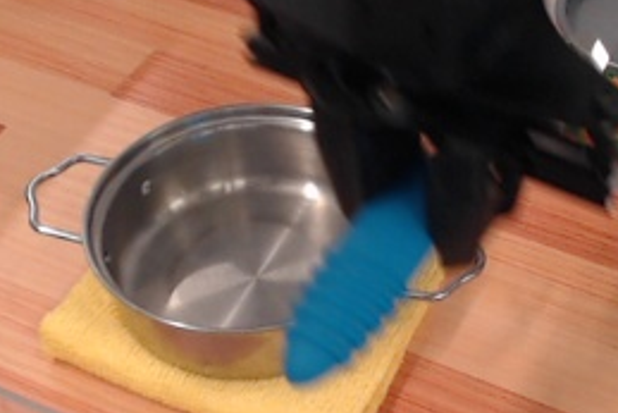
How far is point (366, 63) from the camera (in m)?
0.33
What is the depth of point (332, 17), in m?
0.34
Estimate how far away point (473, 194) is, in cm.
33.9
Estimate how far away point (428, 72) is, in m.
0.32
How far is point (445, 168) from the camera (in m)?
0.34
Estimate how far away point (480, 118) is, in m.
0.33
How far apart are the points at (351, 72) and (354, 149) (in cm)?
1.9
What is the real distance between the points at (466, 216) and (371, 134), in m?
0.03
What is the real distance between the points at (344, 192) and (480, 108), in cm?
5.3
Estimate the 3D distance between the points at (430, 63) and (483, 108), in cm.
2.0
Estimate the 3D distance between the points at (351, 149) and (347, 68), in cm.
2.0
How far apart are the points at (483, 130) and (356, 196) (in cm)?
4.9
